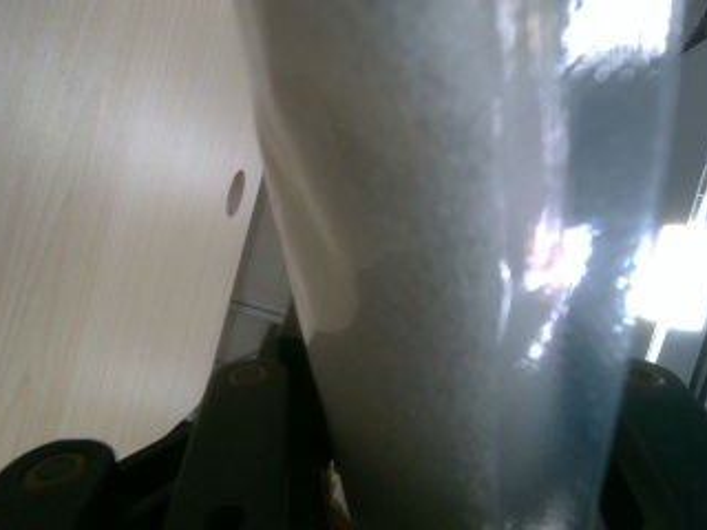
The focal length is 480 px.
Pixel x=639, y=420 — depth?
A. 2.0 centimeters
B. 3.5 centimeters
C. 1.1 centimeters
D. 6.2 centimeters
D
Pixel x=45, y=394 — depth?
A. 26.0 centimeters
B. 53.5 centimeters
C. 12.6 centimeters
A
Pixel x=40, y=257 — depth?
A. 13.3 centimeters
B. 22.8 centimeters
B
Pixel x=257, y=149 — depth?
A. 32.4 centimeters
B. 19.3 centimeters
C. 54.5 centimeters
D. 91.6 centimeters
C
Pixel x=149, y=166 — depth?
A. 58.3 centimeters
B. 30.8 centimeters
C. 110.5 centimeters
B
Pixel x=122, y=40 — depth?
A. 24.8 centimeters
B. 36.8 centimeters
A
